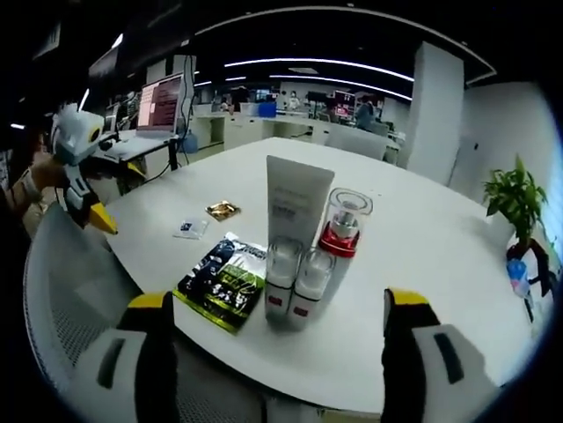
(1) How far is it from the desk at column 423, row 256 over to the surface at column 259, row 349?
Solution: About 37.7 cm apart.
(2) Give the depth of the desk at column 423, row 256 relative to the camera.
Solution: 31.2 cm, roughly.
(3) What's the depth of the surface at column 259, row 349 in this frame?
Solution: Approximately 17.2 cm.
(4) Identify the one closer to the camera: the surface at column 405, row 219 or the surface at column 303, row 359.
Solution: Pretty sure it's the surface at column 303, row 359.
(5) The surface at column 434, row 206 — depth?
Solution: About 53.3 cm.
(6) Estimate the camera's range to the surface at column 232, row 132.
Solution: Roughly 283.7 cm.
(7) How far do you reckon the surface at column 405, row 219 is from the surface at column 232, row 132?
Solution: Close to 297.3 cm.
